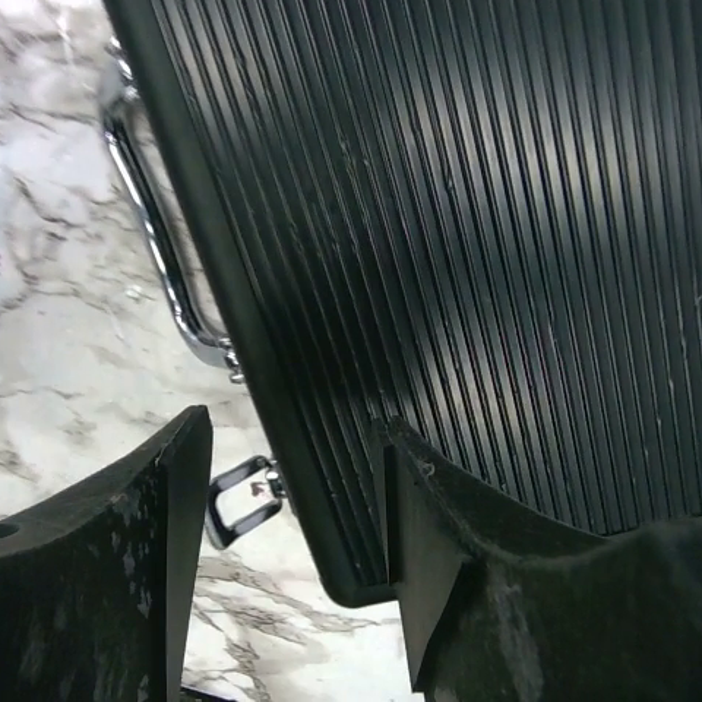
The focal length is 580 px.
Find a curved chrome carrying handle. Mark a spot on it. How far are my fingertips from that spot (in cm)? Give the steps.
Where the fingertips would meet: pixel (293, 430), depth: about 14.9 cm
Curved chrome carrying handle: pixel (117, 98), depth: about 21.2 cm
Ahead = object depth - fingertip depth = 21.2 - 14.9 = 6.3 cm
Right of the fingertips: about -6.8 cm
Down from the fingertips: about -11.5 cm
Distance = sqrt(ahead^2 + right^2 + down^2) = sqrt(6.3^2 + (-6.8)^2 + (-11.5)^2) = 14.8 cm
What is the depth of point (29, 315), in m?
0.249
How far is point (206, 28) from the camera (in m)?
0.149
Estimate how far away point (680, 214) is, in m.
0.155
